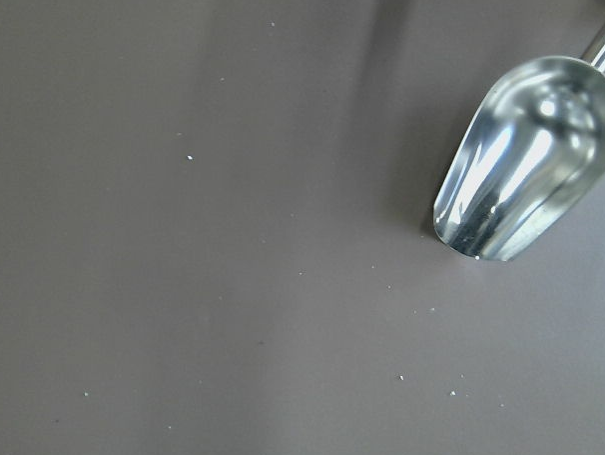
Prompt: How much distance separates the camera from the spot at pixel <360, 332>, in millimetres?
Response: 341 millimetres.

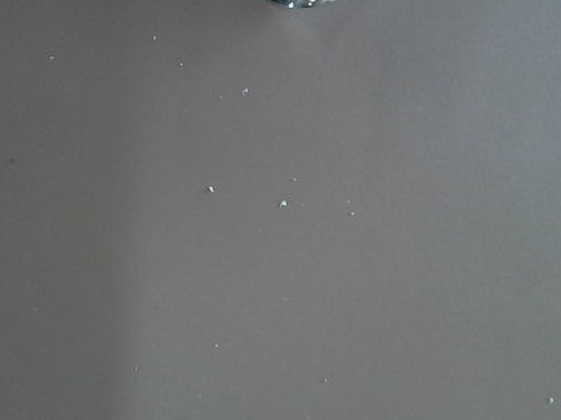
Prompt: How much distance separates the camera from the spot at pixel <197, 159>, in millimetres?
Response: 317 millimetres.

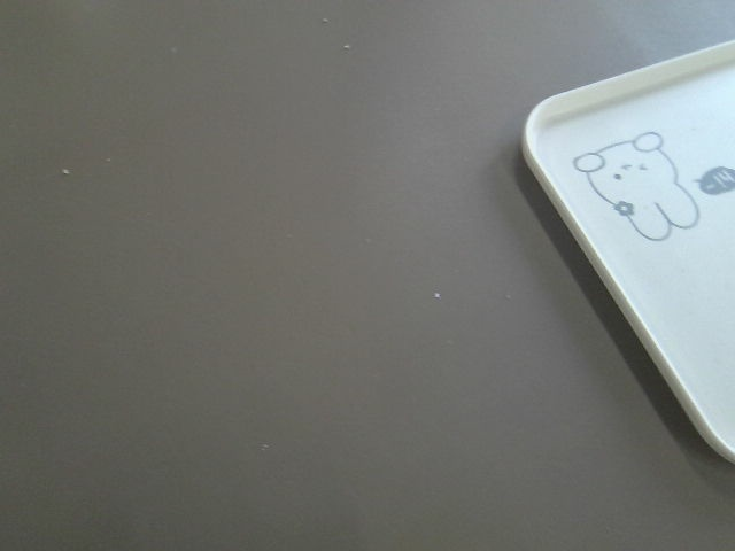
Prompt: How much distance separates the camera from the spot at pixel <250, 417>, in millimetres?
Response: 232 millimetres.

